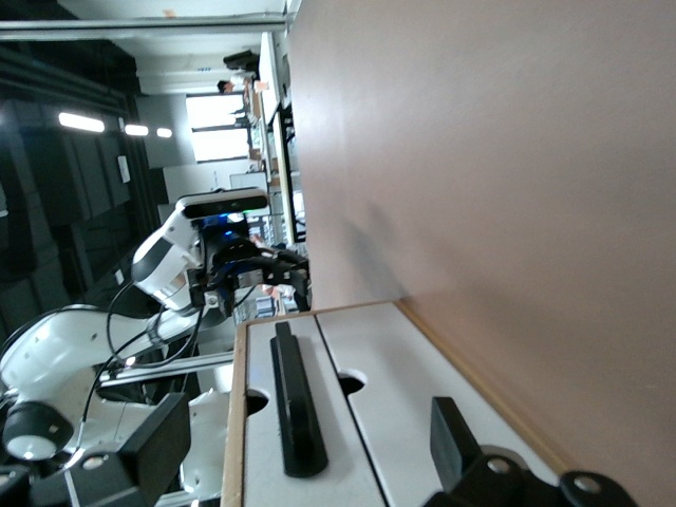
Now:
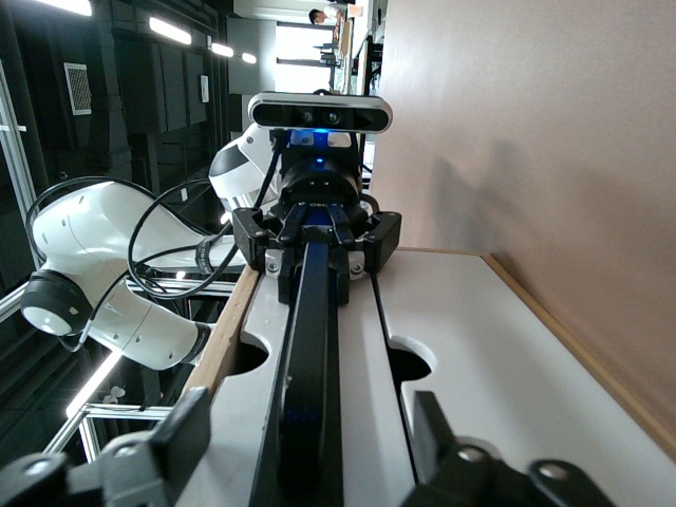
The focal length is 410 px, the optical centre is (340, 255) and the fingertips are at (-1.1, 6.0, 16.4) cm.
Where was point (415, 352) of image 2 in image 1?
[354, 376]
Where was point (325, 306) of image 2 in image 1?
[297, 359]
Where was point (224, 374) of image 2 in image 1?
[246, 416]
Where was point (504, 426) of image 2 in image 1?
[406, 410]
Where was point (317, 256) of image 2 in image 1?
[283, 329]
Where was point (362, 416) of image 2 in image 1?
[330, 420]
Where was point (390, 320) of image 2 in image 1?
[337, 361]
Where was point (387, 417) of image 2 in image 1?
[343, 418]
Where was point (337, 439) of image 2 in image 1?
[319, 432]
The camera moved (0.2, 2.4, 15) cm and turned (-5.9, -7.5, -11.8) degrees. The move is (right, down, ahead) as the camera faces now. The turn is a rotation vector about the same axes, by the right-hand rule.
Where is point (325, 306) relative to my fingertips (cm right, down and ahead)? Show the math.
Match in image 1: (297, 359)
Lens distortion: small, but the point shifts too little to triangulate reliably
Estimated depth ~ 18.3 cm
Right of the camera = (x - centre x) * depth / focal length = (325 - 340) * 18.3 / 410 = -0.7 cm
Down from the camera = (y - centre y) * depth / focal length = (306 - 255) * 18.3 / 410 = 2.3 cm
From the fingertips = (right, down, depth) - fingertips = (-0.7, 2.3, 18.3) - (-1.1, 6.0, 16.4) = (0.4, -3.7, 1.9) cm
Is that point where the fingertips would close? no
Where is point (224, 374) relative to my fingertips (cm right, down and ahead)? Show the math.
Match in image 1: (246, 416)
Lens distortion: small
With the camera's turn undone = (246, 416) rotated by (5.9, 7.5, 11.8) degrees = (278, 350)
Disparity in x = 278 - 224 = 54 px
Pixels from centre = 278 - 340 = -62 px
Depth = (focal length * move right - pixels from centre * move ahead) / disparity = (410 * 0.2 - (-62) * 15) / 54 = (82 - (-930)) / 54 = 1012 / 54 = 18.7 cm
Right of the camera = (x - centre x) * depth / focal length = (224 - 340) * 18.7 / 410 = -5.3 cm
Down from the camera = (y - centre y) * depth / focal length = (374 - 255) * 18.7 / 410 = 5.4 cm
From the fingertips = (right, down, depth) - fingertips = (-5.3, 5.4, 18.7) - (-1.1, 6.0, 16.4) = (-4.2, -0.6, 2.3) cm
Is that point where the fingertips would close? no
